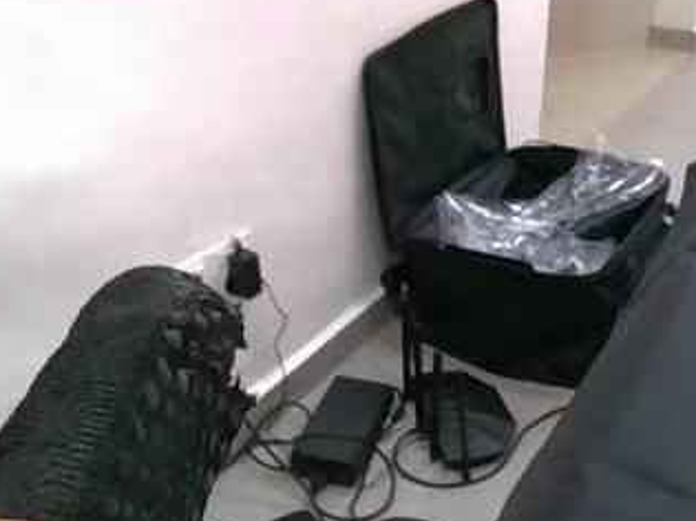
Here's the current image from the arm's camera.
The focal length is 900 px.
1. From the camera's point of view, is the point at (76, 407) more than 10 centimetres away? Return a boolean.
False
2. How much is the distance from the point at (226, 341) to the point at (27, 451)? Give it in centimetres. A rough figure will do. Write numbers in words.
Three centimetres.
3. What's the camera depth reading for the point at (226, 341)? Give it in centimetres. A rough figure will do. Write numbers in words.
Ten centimetres.
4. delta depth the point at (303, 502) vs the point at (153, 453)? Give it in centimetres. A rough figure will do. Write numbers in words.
One hundred twenty centimetres.
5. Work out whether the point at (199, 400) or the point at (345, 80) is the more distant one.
The point at (345, 80).
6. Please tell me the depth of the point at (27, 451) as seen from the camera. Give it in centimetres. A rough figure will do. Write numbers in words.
Seven centimetres.
